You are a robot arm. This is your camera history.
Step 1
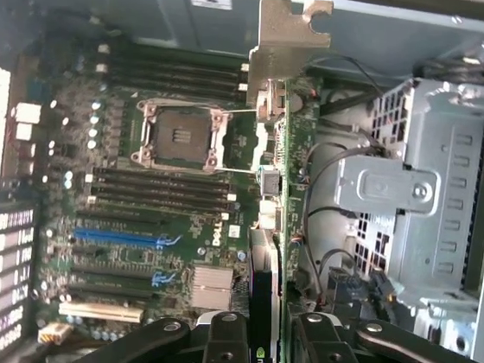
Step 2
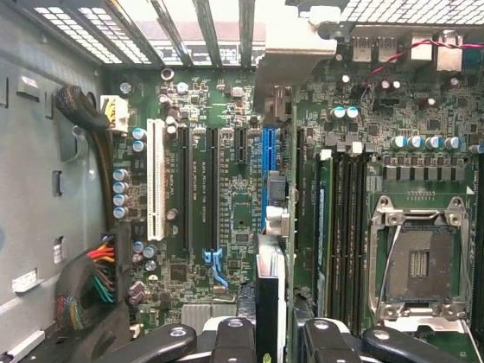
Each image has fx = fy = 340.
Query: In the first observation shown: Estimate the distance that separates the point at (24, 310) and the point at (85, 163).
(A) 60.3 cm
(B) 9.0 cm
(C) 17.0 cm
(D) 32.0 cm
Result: (C)
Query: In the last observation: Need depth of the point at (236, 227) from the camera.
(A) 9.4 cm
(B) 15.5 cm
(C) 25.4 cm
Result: (C)
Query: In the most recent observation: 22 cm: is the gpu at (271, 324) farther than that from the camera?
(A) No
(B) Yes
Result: (A)
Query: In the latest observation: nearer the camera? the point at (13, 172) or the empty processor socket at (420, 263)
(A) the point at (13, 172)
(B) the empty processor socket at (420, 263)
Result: (A)
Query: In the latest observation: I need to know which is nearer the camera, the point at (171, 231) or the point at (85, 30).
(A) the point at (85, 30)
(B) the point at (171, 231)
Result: (A)
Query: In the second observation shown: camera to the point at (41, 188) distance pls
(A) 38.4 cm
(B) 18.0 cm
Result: (B)
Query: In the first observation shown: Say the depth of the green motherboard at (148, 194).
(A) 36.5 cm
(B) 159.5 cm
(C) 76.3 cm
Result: (A)
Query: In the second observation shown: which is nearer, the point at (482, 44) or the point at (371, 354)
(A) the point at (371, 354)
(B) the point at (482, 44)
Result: (A)
